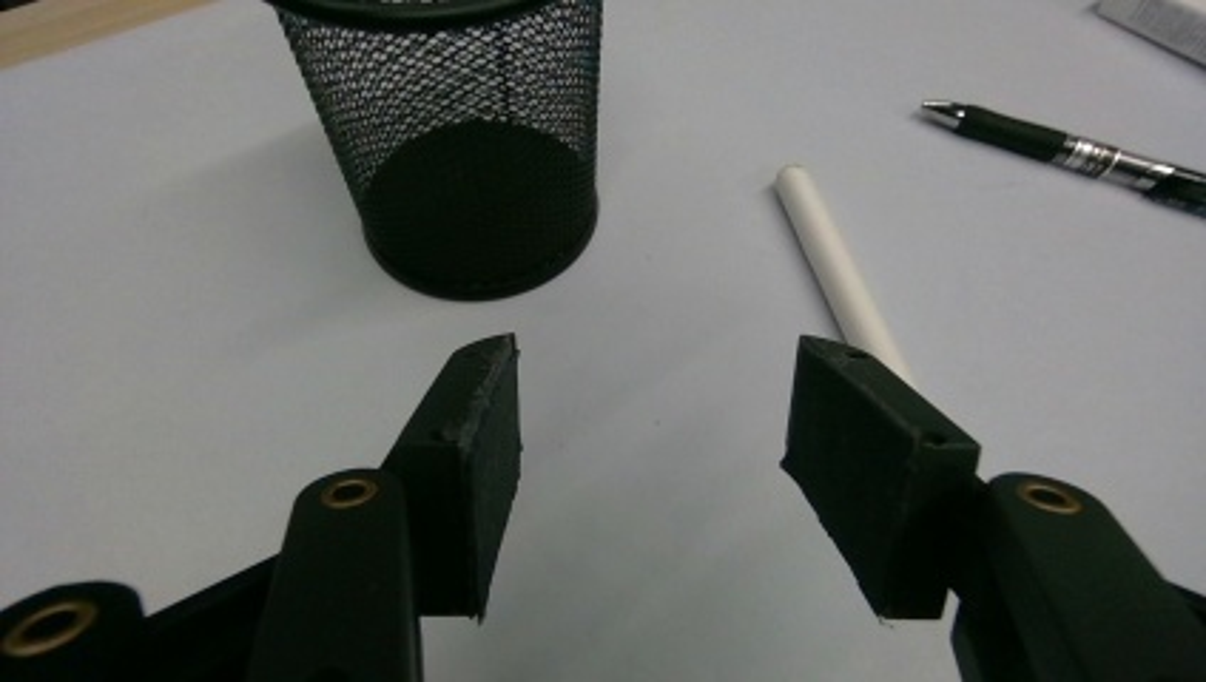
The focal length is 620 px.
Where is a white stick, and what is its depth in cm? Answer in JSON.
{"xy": [840, 268], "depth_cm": 20.3}
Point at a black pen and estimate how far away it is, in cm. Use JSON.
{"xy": [1068, 152], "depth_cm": 24.1}
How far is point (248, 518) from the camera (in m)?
0.167
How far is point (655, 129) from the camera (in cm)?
25.6
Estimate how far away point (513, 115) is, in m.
0.153
